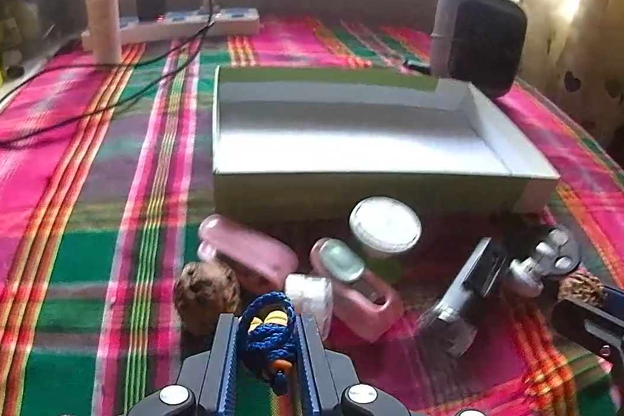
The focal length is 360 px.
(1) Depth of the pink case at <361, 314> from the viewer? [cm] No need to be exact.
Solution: The distance between the lens and the pink case at <361, 314> is 14 cm.
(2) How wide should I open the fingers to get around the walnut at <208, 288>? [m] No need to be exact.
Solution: The physical width of the walnut at <208, 288> comes out to 0.03 m.
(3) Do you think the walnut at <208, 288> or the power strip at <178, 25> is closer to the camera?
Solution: Looking at the walnut at <208, 288> and the power strip at <178, 25>, the camera sits closer to the walnut.
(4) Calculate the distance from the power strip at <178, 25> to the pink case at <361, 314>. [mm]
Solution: The distance of the power strip at <178, 25> from the pink case at <361, 314> is about 451 mm.
